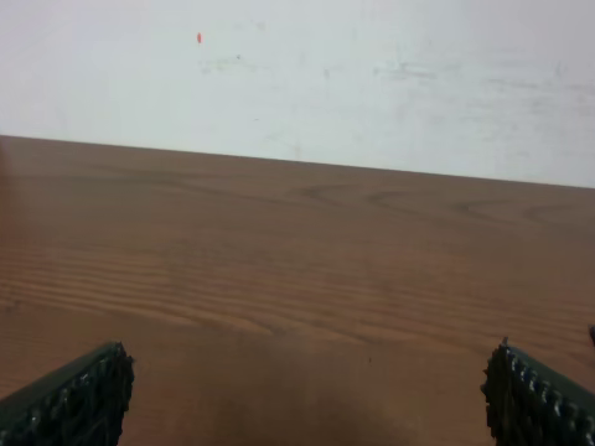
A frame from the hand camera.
In this picture, how far from the camera is the point at column 472, row 124? Report lengths in meters. Roughly is fine. Answer: 0.56 metres
Give me the range from the camera to the point at column 394, row 160. Report lengths in meters. Roughly is fine. Answer: 0.60 metres
Depth reading at the point at column 135, row 279? Report lengths in meters. Roughly is fine. Answer: 0.37 metres
Camera-to-point at column 471, row 149 range? Report lengths in meters. Roughly is fine. Answer: 0.58 metres
How far away does the point at column 37, row 107 sit from the point where this was shot? Report lengths in meters. Roughly is fine. Answer: 0.63 metres
Give the depth of the point at column 382, row 77 relative to the camera. Report lengths in meters. Roughly is fine. Answer: 0.55 metres
How far away from the viewer does the point at column 498, row 227 sit? Report lengths in meters. Roughly is fine. Answer: 0.48 metres
Can you measure the point at column 37, row 107 to the point at column 498, row 227? Report lengths in meters. Roughly is fine. Answer: 0.68 metres
